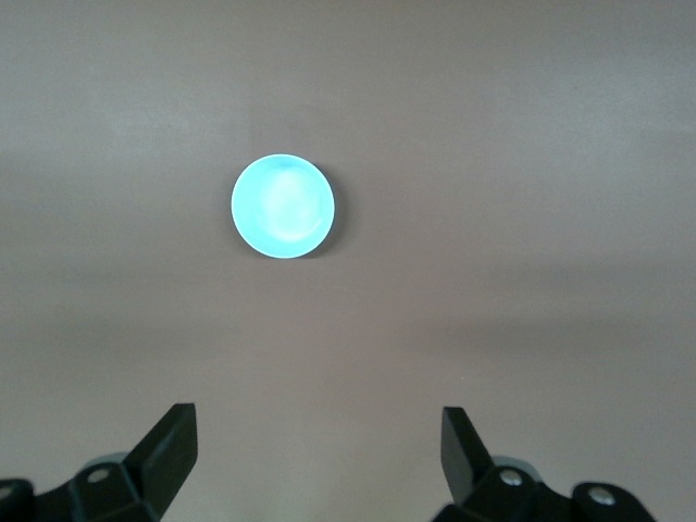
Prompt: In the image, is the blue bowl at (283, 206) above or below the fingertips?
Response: The blue bowl at (283, 206) appears above the fingertips in the image.

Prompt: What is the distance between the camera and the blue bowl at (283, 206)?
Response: 525 mm or so.

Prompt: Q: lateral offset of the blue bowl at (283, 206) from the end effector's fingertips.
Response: Looks like 70 mm to the left.

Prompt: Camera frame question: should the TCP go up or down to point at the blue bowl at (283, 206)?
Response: Move the hand up.

